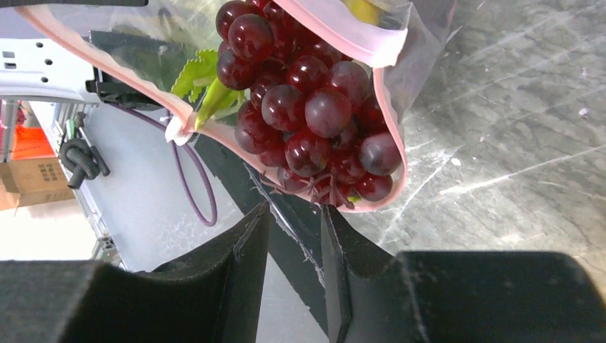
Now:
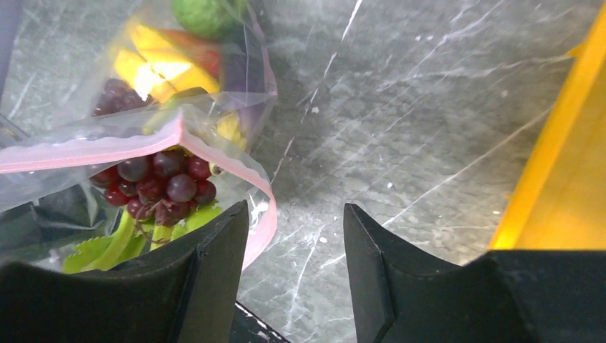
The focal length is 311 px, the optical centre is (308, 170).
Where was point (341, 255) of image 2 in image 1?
[474, 185]
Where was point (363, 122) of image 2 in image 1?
[577, 17]
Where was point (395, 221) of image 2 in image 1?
[570, 160]
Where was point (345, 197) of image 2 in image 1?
[506, 116]
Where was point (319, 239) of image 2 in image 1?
[451, 160]
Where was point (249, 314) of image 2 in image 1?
hidden
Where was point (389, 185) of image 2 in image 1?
[582, 111]
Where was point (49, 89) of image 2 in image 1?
out of view
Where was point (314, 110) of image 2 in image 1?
out of view
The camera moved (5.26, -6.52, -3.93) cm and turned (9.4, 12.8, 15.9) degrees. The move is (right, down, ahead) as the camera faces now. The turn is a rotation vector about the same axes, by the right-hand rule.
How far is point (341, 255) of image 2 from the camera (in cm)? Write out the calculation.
Match in image 1: (474, 185)
Lens distortion: small
Corrected for the turn = (474, 185) rotated by (-9.4, -12.8, -15.9) degrees = (400, 199)
Parallax in x = 400 - 341 = 59 px
Pixels from centre = 400 - 308 = 92 px
Depth = (focal length × move right - pixels from centre × move ahead) / parallax = (311 × 5.26 - 92 × (-3.93)) / 59 = (1635.86 - (-361.56)) / 59 = 1997.42 / 59 = 33.9 cm
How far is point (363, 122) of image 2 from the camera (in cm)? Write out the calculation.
Match in image 1: (577, 17)
Lens distortion: small
Corrected for the turn = (577, 17) rotated by (-9.4, -12.8, -15.9) degrees = (427, 45)
Parallax in y = 45 - 122 = -77 px
Pixels from centre = 45 - 170 = -125 px
Depth = (focal length × move down - pixels from centre × move ahead) / parallax = (311 × (-6.52) - (-125) × (-3.93)) / (-77) = (-2027.72 - 491.25) / (-77) = -2518.97 / (-77) = 32.7 cm
